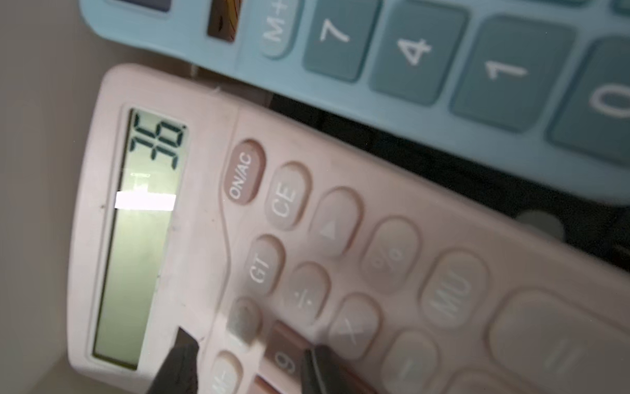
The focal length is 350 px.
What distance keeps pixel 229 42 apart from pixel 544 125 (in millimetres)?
71

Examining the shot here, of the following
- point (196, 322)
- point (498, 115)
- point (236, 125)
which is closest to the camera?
point (498, 115)

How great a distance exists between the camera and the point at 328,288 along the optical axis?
0.308ft

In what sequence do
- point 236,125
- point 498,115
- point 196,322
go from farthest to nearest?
1. point 196,322
2. point 236,125
3. point 498,115

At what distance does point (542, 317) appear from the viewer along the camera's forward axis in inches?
3.16

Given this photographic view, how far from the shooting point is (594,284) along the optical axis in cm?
7.7

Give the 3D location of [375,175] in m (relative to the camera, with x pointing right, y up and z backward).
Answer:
(0.013, 0.005, -0.084)

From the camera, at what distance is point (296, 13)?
3.15 inches

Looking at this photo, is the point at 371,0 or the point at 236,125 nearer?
the point at 371,0

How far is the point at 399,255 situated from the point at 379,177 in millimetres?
18

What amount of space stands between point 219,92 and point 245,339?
0.070 meters

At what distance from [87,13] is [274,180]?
7.4 cm

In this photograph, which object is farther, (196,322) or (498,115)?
(196,322)

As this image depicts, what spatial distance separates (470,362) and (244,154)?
0.070 m

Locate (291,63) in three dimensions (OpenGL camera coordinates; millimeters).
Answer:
(-6, 31, -84)

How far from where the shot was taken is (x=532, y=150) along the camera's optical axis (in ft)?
0.242

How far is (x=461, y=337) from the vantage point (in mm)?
86

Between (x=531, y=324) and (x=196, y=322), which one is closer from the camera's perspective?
(x=531, y=324)

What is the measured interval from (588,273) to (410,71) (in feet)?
0.160

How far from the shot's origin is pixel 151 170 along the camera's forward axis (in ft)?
0.347

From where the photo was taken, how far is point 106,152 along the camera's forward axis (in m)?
0.105

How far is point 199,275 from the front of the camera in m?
0.111

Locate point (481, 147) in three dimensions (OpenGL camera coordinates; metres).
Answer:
(0.033, 0.010, -0.076)
